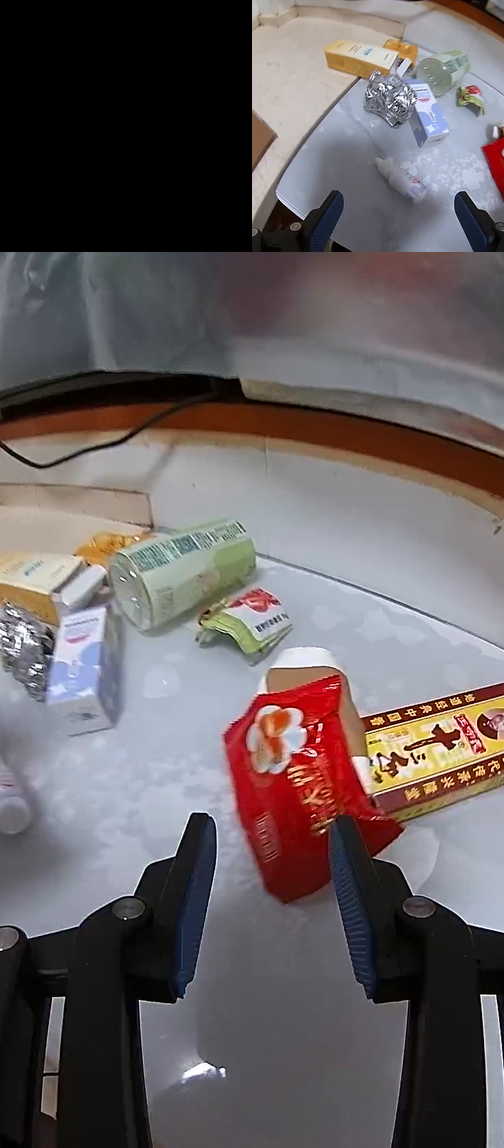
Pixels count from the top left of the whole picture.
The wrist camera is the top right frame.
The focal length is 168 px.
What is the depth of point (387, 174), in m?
0.192
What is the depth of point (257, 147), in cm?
17.2
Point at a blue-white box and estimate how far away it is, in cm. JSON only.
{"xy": [428, 116], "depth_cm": 20.9}
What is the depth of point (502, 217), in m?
0.213
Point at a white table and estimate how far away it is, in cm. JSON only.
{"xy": [363, 217], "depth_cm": 18.1}
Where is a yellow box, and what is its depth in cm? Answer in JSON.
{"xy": [360, 58], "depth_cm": 22.4}
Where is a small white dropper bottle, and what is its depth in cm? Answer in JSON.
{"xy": [404, 181], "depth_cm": 18.1}
